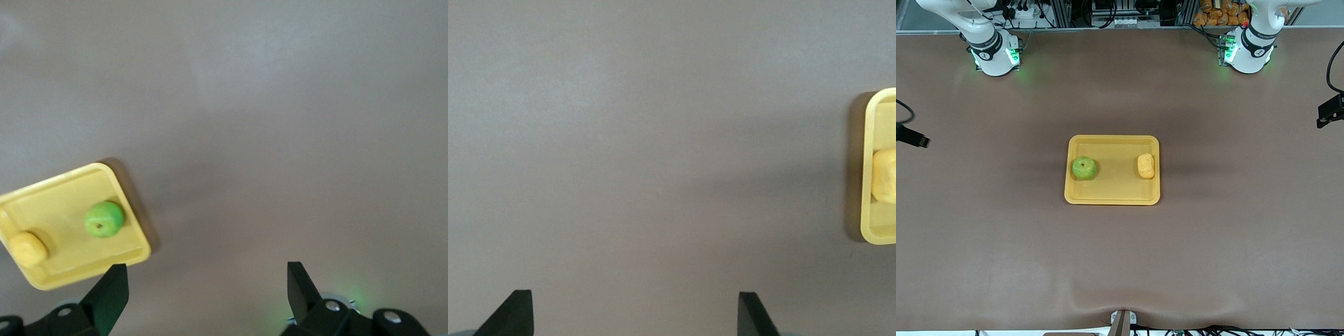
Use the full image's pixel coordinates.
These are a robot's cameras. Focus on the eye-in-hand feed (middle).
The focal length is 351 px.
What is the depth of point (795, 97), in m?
0.559
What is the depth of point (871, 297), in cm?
62.4
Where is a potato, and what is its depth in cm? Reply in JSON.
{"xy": [893, 175], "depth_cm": 55.2}
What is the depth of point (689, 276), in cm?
61.8
